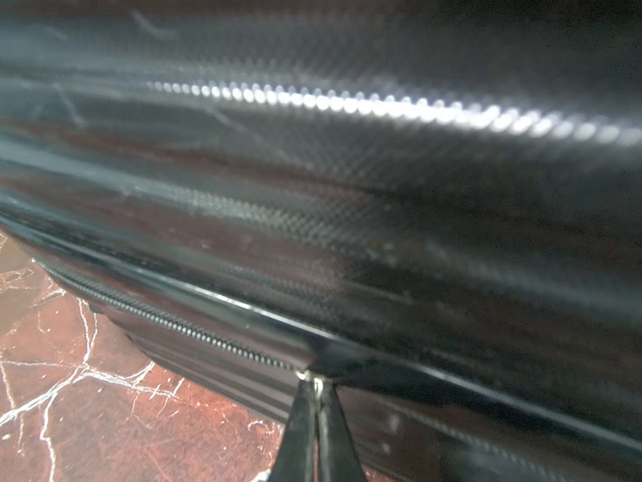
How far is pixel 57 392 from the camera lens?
0.19m

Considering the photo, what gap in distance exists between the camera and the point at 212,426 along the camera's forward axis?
6.80 inches

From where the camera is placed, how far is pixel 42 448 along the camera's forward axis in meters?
0.17

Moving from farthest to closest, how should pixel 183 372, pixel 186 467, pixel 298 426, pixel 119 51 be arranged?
pixel 183 372
pixel 186 467
pixel 298 426
pixel 119 51

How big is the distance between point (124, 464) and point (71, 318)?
0.474 feet

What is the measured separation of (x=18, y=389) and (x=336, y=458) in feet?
0.89

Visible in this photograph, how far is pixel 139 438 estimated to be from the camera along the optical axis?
6.67 inches

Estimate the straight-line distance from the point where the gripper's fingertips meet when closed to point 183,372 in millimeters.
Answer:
138

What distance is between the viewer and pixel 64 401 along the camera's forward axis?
0.614 feet

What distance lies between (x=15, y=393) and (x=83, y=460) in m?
0.09

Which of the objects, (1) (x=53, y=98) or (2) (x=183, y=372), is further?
(2) (x=183, y=372)

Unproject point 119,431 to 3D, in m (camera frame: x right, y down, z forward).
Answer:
(-0.131, 0.115, 0.173)

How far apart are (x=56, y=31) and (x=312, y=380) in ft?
0.34

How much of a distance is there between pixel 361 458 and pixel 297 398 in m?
0.09

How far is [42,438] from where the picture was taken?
0.17 metres

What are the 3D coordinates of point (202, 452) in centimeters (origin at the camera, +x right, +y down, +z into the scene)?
(-7.2, 12.0, 16.3)

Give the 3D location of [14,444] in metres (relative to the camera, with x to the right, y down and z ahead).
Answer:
(-0.198, 0.122, 0.169)

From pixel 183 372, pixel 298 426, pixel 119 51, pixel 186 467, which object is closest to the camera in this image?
pixel 119 51

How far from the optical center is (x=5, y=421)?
7.05 inches

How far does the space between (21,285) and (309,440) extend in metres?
0.37

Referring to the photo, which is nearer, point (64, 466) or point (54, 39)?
point (54, 39)

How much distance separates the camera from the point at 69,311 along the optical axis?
0.24 metres

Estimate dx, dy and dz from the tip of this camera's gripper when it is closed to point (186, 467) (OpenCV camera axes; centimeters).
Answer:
(-7.7, 7.5, 6.2)

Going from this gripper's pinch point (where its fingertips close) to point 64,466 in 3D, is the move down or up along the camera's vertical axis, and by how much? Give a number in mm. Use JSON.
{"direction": "down", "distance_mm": 78}

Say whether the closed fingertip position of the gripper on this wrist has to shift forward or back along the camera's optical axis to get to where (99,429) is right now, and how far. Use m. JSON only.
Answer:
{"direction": "forward", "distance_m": 0.078}

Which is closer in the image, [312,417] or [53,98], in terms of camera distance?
[53,98]

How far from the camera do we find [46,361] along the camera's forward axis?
0.21 m
